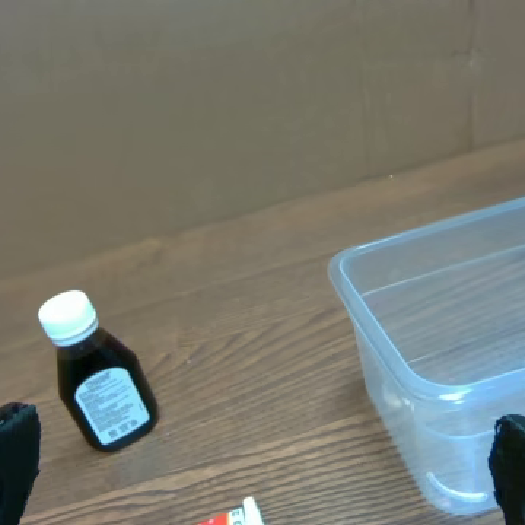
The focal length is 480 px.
depth from camera for the white cap seen at (66, 312)
276 mm
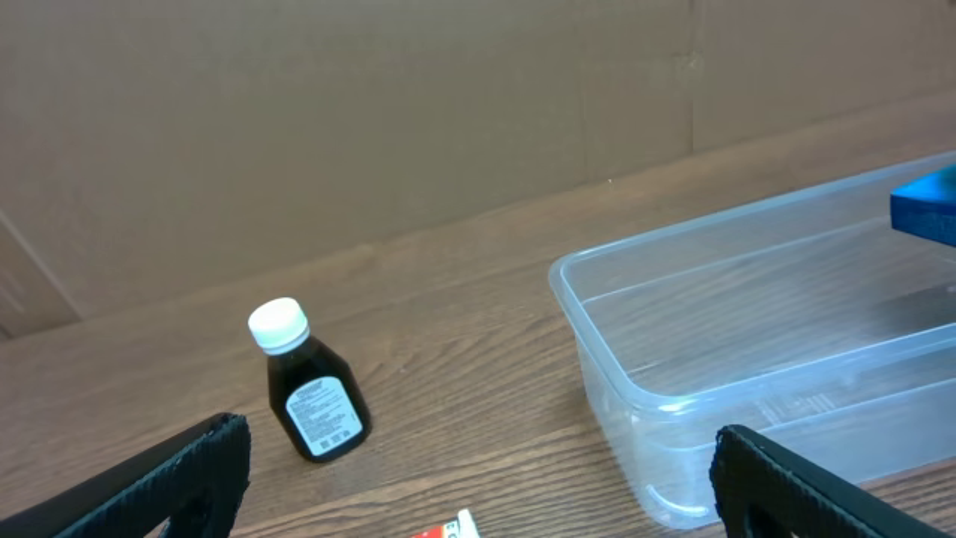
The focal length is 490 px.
depth from camera for the white cap seen at (277, 320)
276 mm
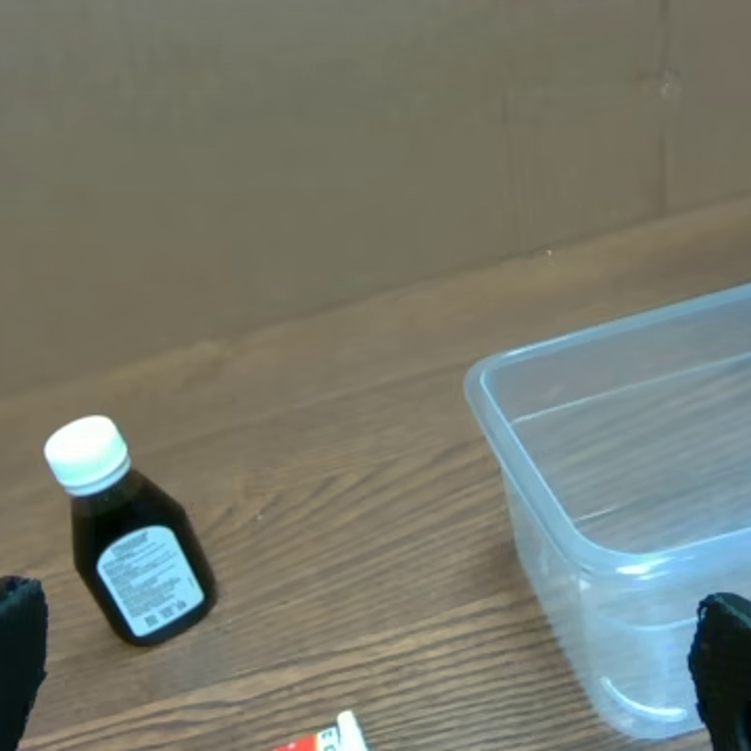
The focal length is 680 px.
depth from camera for the white cap seen at (84, 447)
276 mm
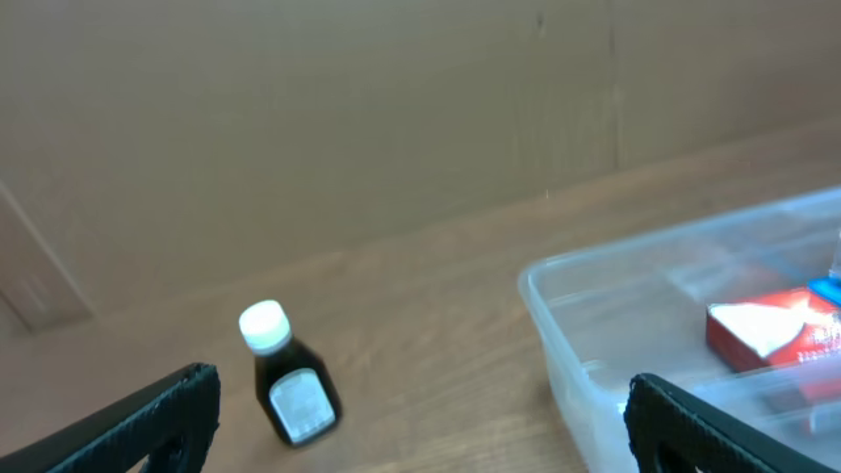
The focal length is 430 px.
depth from camera for the white cap seen at (264, 322)
286 mm
